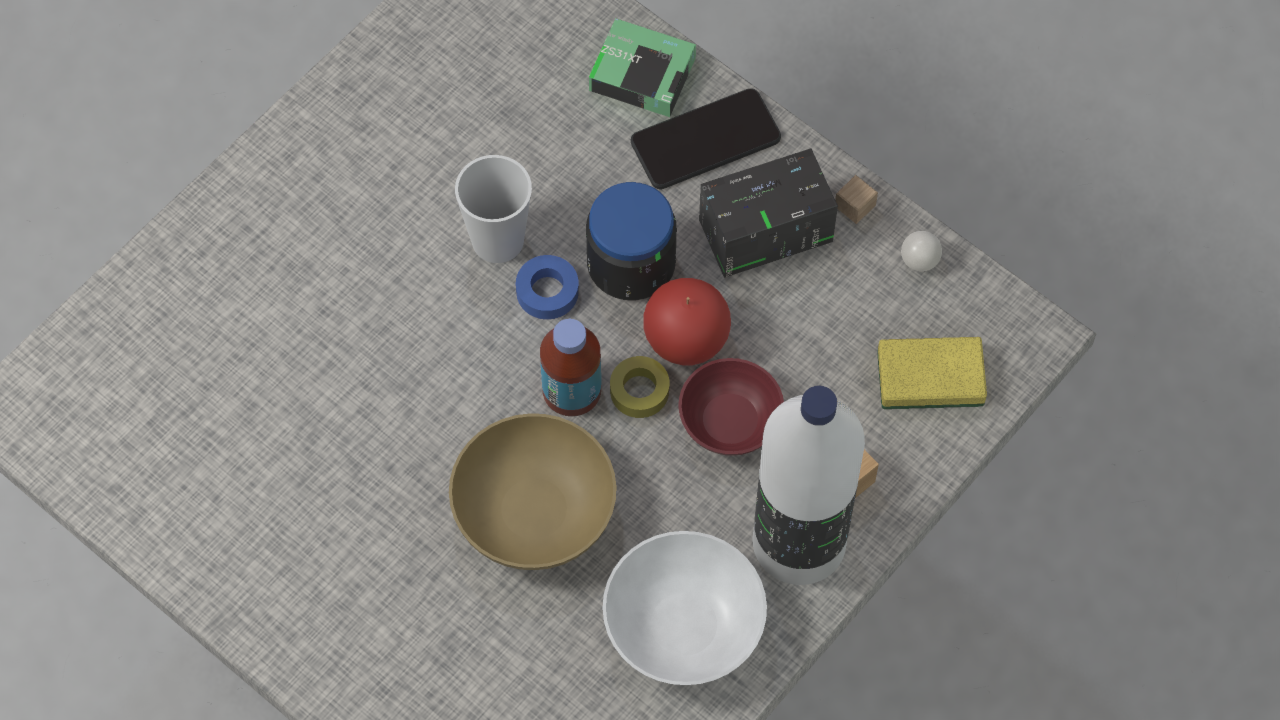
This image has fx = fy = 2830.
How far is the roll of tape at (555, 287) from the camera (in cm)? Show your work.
Actual span: about 6.0 cm
Edges: (516, 287), (578, 287)
Span in pixels = 578 - 516 = 62 px
Distance from the camera = focal length * actual span / span in pixels = 2830 * 6.0 / 62 = 273.9 cm
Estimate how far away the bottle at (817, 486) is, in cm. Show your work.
Actual span: about 8.5 cm
Edges: (759, 477), (855, 493)
Span in pixels = sqrt((855 - 759)^2 + (493 - 477)^2) = 97 px
Distance from the camera = focal length * actual span / span in pixels = 2830 * 8.5 / 97 = 248.0 cm
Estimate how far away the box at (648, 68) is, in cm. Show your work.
Actual span: about 9.3 cm
Edges: (599, 53), (685, 81)
Span in pixels = sqrt((685 - 599)^2 + (81 - 53)^2) = 90 px
Distance from the camera = focal length * actual span / span in pixels = 2830 * 9.3 / 90 = 292.4 cm
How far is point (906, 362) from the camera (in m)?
2.711
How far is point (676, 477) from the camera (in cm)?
268.4
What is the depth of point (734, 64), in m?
3.609
